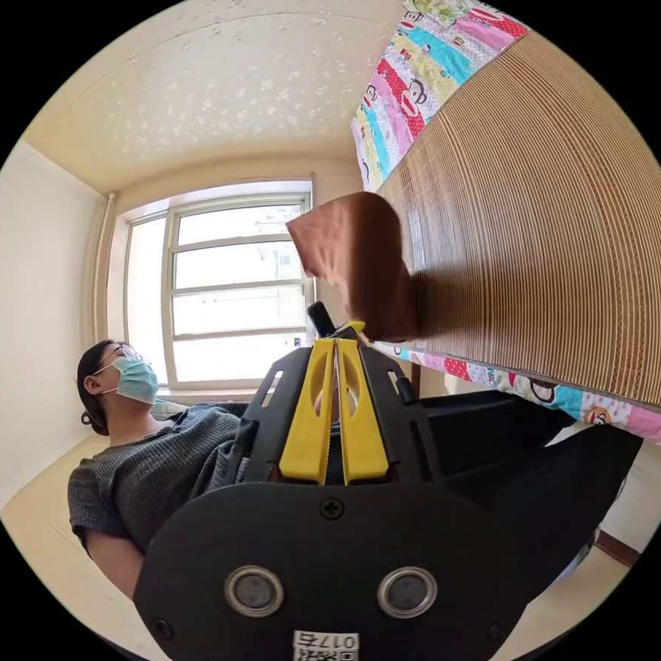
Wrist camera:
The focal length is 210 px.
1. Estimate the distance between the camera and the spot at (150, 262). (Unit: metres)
1.64 m.
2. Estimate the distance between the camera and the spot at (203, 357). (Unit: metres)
1.76 m.
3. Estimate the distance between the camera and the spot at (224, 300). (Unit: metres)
1.77 m.
